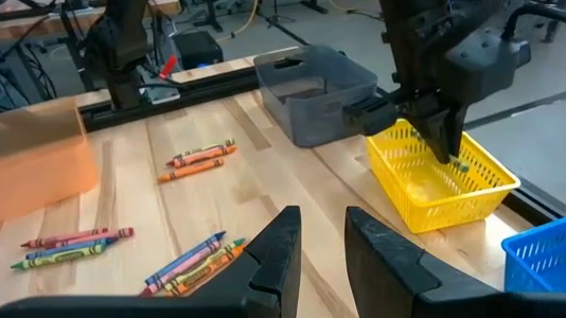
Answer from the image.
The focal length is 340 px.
From the camera's viewpoint, the closer of the spot at [527, 78] and the spot at [46, 143] is the spot at [46, 143].
By my estimate, the spot at [466, 284] is 6.0 centimeters from the camera.
The picture puts the spot at [107, 267] at a depth of 35.8 centimeters.
Relative to the camera, the spot at [60, 204] sits at a depth of 45.2 centimeters.
The camera's distance to the spot at [258, 267] comes out to 6.7 centimeters.
The spot at [361, 117] has a depth from the camera of 30.1 centimeters.
A string stretched from the spot at [258, 267] to the spot at [60, 204] would measure 47.7 centimeters.
The spot at [46, 143] lies at a distance from the spot at [361, 117] of about 50.7 centimeters.
